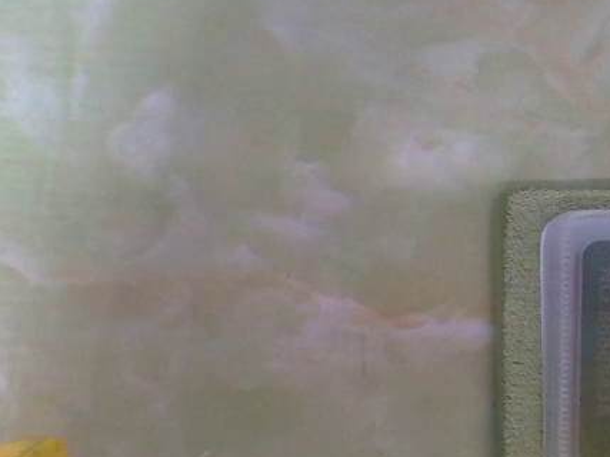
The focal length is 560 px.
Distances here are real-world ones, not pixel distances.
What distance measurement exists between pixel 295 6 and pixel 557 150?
0.175ft

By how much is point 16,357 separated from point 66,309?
0.039ft

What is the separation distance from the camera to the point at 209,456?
0.097 metres

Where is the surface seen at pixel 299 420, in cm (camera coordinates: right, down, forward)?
(-0.1, 3.4, 9.7)

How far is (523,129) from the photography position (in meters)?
0.099

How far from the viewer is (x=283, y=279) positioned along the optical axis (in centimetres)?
9.8

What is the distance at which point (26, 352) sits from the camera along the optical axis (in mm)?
98

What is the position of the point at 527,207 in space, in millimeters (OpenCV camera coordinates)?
(40, -4, 98)

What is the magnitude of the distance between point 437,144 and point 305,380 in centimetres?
4.8

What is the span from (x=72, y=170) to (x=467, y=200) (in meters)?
0.069

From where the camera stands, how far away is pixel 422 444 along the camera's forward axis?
3.81 inches

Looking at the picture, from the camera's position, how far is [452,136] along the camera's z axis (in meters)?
0.099

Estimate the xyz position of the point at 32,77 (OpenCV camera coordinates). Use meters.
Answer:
(-0.047, -0.026, 0.100)

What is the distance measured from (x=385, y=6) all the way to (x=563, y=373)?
7.3 centimetres

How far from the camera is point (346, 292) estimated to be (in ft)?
0.322

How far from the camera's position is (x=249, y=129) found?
100 mm

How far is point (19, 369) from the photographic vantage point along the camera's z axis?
0.098 metres

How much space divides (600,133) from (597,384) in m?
0.045
